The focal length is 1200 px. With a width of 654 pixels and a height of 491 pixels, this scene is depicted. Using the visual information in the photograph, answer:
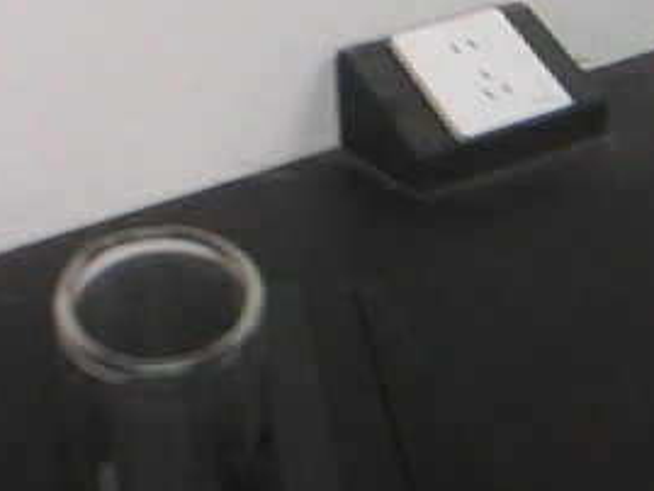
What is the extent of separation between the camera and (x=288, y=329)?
110mm

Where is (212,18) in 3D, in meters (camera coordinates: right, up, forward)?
(-0.068, 0.138, 0.722)

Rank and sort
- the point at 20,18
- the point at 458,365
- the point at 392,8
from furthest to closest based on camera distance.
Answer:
the point at 392,8 > the point at 20,18 > the point at 458,365

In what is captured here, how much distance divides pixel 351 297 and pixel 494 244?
0.59 metres

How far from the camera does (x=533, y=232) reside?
0.71 metres

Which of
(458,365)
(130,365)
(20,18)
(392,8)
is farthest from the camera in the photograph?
(392,8)

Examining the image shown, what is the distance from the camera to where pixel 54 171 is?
70.5 cm

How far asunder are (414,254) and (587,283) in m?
0.09

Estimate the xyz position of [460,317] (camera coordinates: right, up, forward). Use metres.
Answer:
(0.066, -0.035, 0.634)

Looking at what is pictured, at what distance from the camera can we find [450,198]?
2.444ft

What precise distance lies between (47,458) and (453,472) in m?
0.03

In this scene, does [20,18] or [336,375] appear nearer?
[336,375]

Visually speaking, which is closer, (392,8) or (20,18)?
(20,18)

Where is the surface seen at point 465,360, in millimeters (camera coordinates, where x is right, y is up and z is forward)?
(65, -54, 602)

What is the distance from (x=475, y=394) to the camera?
58.0 cm

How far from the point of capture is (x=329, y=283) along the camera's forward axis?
2.214ft

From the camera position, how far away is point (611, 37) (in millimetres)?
908

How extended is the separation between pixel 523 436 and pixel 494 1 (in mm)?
377

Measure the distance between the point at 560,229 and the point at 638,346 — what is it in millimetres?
114

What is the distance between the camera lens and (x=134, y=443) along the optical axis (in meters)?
0.09

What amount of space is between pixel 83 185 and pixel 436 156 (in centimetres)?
21.5

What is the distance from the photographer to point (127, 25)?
69.3 centimetres

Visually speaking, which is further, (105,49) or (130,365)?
(105,49)
